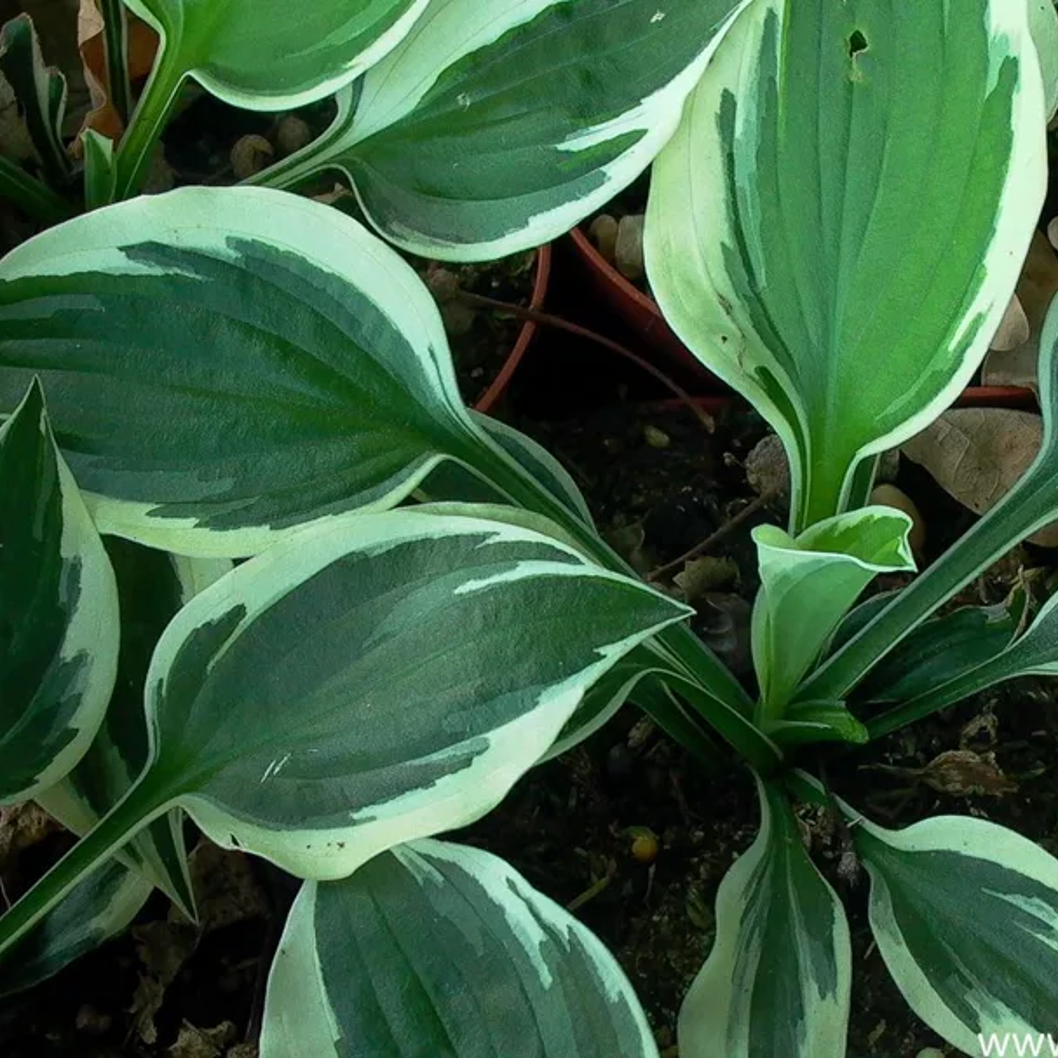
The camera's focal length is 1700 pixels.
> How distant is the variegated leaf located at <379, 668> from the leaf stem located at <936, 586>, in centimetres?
11.6
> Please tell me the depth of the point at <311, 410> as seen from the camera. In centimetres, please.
32.7
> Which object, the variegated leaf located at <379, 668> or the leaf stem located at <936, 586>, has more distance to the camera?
leaf stem
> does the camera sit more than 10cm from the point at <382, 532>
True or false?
True
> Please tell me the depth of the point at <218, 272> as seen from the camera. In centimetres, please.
32.5
